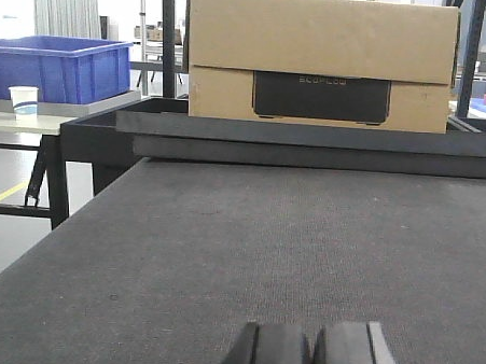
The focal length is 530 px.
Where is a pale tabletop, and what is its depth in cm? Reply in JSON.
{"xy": [44, 122], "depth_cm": 131.4}
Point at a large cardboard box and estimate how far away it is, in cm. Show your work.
Position in the image: (321, 54)
Opposite edges: (185, 51), (453, 72)
Size in pixels = √((453 − 185)² + (72 − 51)²) = 269 px
Physical size ≈ 46.2 cm
Depth = focal length × physical size / size in pixels = 530 × 46.2 / 269 = 91.0 cm
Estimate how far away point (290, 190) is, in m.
0.80
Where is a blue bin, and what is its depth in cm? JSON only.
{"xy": [52, 67], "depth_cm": 137.7}
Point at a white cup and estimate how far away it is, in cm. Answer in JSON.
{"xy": [23, 99], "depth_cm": 132.8}
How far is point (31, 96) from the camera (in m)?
1.34
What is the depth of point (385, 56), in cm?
90.1
